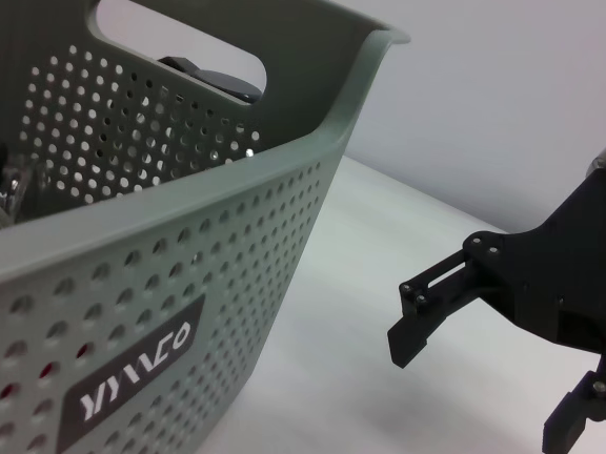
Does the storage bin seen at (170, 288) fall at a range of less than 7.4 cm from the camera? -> no
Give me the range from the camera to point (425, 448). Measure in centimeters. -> around 34.8 cm
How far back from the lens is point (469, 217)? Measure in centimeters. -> around 77.5 cm
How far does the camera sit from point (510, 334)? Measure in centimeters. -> around 51.5 cm
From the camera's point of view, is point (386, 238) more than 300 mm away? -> yes
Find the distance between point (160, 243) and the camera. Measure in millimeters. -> around 149 mm
